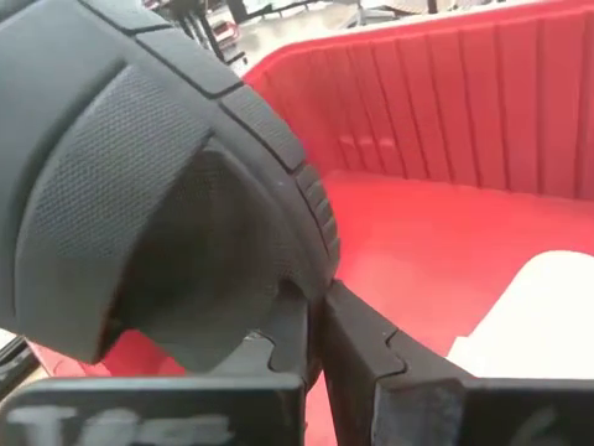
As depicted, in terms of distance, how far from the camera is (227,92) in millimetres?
95

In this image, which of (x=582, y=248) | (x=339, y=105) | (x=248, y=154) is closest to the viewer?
(x=248, y=154)

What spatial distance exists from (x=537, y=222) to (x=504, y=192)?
59 mm

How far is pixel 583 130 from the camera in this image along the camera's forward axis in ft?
1.257

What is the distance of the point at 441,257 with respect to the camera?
17.43 inches

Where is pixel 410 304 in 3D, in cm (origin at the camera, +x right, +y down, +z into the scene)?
(11.4, 8.2, 41.4)

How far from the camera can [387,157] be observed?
545 millimetres

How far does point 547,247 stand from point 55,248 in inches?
17.10

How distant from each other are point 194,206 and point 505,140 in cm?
42.6

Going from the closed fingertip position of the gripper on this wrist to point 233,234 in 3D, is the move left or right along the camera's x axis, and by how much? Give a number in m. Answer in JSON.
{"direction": "left", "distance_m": 0.020}

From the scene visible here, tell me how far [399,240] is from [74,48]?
0.436m

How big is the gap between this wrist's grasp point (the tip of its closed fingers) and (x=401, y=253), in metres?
0.376

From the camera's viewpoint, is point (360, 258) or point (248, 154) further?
point (360, 258)

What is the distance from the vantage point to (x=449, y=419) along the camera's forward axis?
41mm

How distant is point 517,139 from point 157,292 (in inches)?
16.83

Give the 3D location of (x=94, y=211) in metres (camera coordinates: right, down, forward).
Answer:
(-0.043, -0.002, 0.082)

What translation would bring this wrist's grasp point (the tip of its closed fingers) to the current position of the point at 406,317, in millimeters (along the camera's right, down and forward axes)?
(104, 74, 295)

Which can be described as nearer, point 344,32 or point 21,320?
point 21,320

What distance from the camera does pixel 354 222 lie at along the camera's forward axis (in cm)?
53.2

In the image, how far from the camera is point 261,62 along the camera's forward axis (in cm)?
52.4

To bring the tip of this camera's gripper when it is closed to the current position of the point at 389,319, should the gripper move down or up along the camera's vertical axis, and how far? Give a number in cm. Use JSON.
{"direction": "down", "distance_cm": 7.7}

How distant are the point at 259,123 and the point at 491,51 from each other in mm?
366

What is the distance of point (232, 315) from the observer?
0.356ft

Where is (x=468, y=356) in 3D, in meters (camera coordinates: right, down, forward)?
(0.125, 0.097, 0.299)

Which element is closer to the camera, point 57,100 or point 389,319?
point 57,100

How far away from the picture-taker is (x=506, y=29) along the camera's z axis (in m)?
0.362

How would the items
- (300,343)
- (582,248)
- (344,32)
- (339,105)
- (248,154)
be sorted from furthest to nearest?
(339,105), (344,32), (582,248), (248,154), (300,343)
